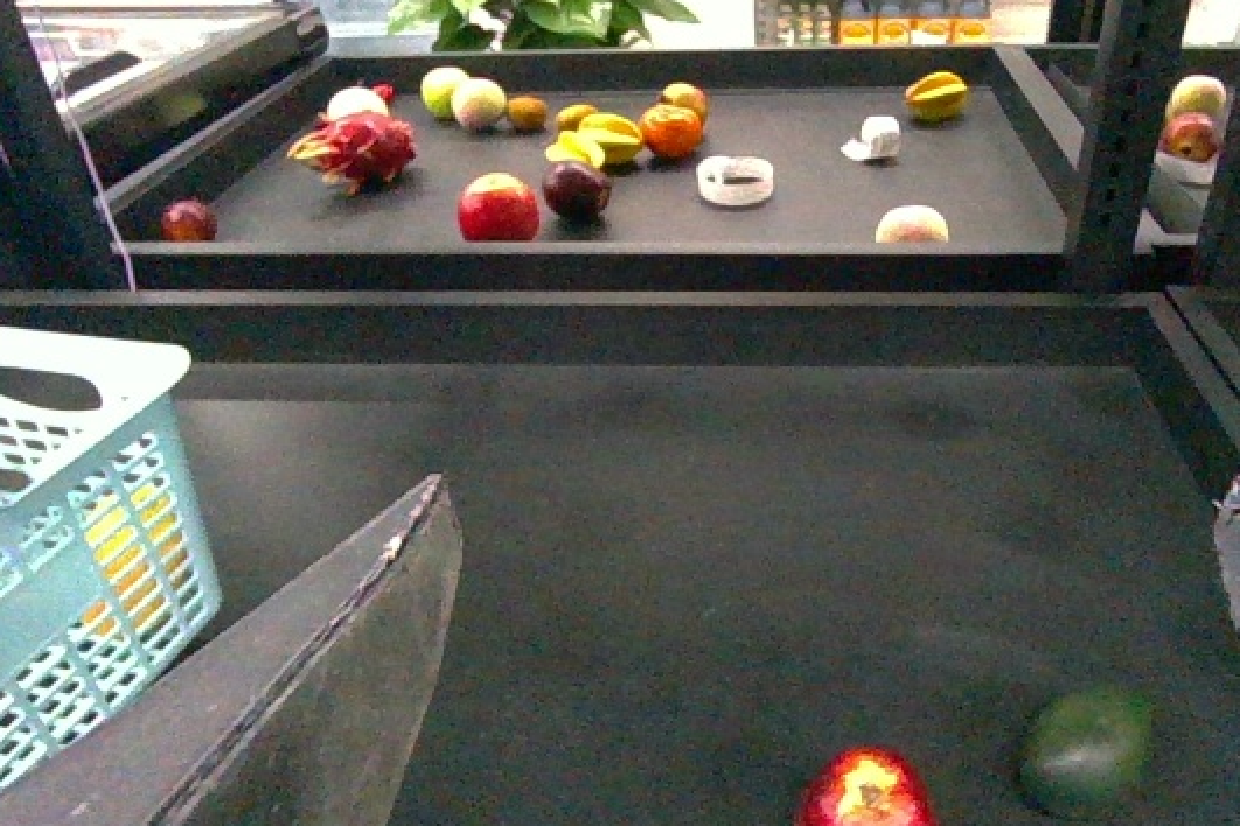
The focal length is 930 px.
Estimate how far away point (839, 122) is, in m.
1.423
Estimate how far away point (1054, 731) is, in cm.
50.8
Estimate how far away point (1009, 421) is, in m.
0.807
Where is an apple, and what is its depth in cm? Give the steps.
Location: (865, 796)
Edge pixels: (806, 793), (925, 793)
Span in pixels = 925 − 806 = 119 px
Real span ≈ 5.9 cm
Distance = focal length × real span ÷ span in pixels = 930 × 5.9 ÷ 119 = 46.1 cm
